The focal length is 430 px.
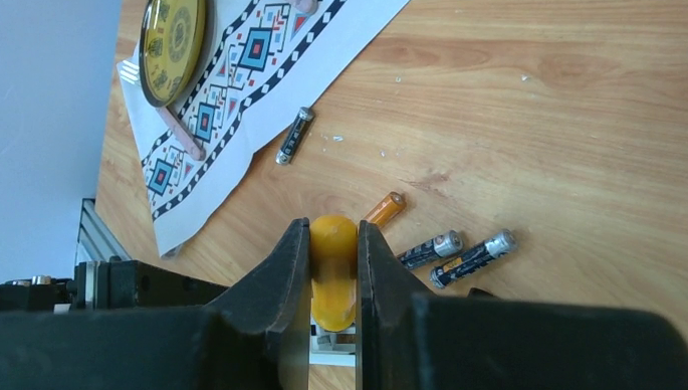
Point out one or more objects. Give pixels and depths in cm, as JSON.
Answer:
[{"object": "screwdriver", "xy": [334, 271], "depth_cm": 12.7}]

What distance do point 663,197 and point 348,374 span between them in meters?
0.179

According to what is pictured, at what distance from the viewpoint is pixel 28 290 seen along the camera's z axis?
0.441ft

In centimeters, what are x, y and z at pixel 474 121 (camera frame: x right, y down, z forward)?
(5.9, -3.4, 19.6)

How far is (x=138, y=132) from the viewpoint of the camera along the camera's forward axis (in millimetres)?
489

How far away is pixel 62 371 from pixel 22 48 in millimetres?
735

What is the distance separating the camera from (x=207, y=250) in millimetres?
380

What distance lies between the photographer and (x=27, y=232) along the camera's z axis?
2.180 ft

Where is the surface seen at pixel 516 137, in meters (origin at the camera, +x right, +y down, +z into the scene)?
(0.073, -0.024, 0.182)

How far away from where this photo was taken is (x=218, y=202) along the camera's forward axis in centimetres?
36.1

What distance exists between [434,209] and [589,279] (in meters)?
0.072

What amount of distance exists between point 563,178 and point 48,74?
0.705 metres

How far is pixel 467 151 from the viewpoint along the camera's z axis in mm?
199

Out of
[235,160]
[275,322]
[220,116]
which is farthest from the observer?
[220,116]

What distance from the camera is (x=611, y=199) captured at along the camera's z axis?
0.157 m

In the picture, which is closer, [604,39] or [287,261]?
[287,261]

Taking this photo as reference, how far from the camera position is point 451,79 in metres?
0.205
